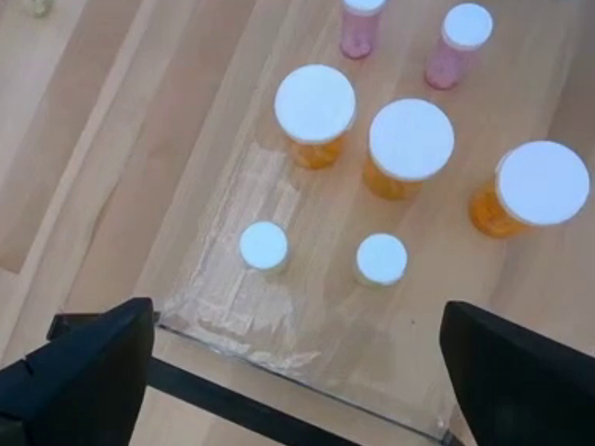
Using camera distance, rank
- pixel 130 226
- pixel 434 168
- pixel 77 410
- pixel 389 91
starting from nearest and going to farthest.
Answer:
pixel 77 410 < pixel 434 168 < pixel 389 91 < pixel 130 226

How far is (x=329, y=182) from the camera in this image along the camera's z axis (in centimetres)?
35.0

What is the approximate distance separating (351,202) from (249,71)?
14.8cm

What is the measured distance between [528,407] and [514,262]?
0.322 meters

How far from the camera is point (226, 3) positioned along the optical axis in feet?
1.394

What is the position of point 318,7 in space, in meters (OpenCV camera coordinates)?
(0.014, -0.157, 0.375)

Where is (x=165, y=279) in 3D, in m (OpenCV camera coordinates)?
(-0.102, 0.043, 0.383)

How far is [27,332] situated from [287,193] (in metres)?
0.232

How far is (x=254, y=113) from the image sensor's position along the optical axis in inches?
14.23

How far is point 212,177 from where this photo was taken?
0.396 metres

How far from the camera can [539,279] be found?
1.236 feet

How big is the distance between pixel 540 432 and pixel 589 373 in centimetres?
1.2

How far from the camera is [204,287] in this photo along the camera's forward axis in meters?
0.338

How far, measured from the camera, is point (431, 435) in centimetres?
31.7

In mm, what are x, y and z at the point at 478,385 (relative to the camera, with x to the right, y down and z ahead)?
(33, 30, 94)

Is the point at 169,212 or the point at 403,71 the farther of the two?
the point at 169,212

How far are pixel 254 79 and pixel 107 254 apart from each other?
18.3 centimetres

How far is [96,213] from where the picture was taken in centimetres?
39.4

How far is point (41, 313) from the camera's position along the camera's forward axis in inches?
14.93

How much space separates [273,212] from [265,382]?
122 millimetres

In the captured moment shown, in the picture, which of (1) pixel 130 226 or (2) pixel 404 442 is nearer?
(2) pixel 404 442

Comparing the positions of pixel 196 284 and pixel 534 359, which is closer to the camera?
pixel 534 359

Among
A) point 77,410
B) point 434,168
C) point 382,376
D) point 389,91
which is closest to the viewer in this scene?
point 77,410
